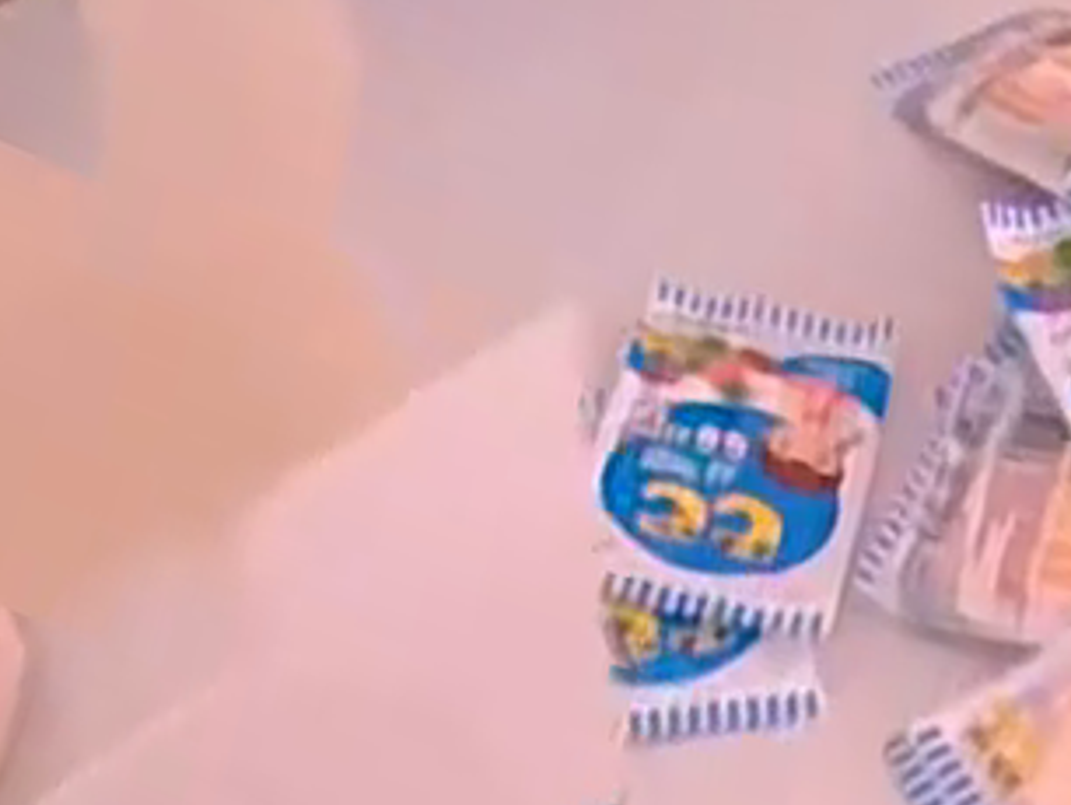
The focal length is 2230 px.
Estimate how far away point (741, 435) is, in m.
0.522
